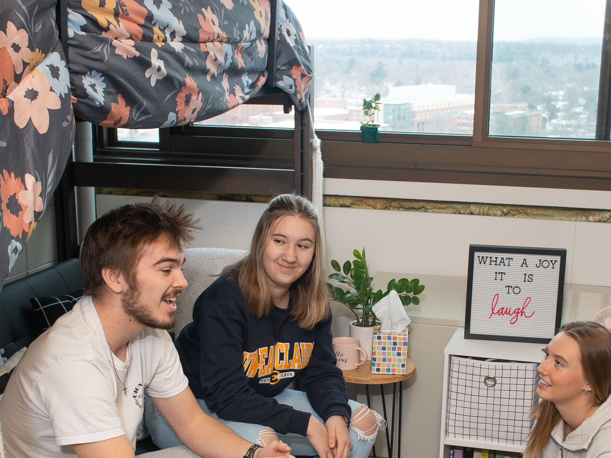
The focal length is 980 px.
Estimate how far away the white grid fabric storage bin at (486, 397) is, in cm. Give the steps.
Opposite edges: (491, 359), (491, 441)
Actual size ≈ 24.8 cm
Apparent size = 441 - 359 = 82 px
Depth = focal length * actual size / apparent size = 980 * 24.8 / 82 = 296.4 cm
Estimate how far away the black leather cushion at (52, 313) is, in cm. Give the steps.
Opposite edges: (29, 301), (82, 293)
Actual size ≈ 17.0 cm
Apparent size = sqrt((82 - 29)^2 + (301 - 293)^2) = 54 px
Depth = focal length * actual size / apparent size = 980 * 17.0 / 54 = 308.5 cm
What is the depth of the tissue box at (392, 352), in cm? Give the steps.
Opposite edges: (390, 332), (390, 374)
Actual size ≈ 13.5 cm
Apparent size = 374 - 332 = 42 px
Depth = focal length * actual size / apparent size = 980 * 13.5 / 42 = 315.0 cm
